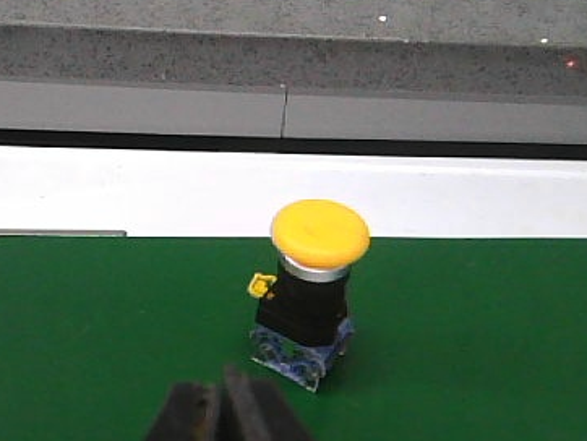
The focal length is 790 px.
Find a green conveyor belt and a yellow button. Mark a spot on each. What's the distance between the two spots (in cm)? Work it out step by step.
Green conveyor belt: at (513, 360), depth ≈ 35.5 cm
Yellow button: at (321, 234), depth ≈ 30.2 cm
Difference in the image plane ≈ 10.7 cm
Depth difference = 35.5 - 30.2 = 5.3 cm
Total distance = √(difference in the image plane² + depth difference²) = √(10.7² + 5.3²) = 11.9 cm
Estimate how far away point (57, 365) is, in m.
0.343
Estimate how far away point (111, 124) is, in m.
0.591
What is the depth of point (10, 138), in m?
0.598
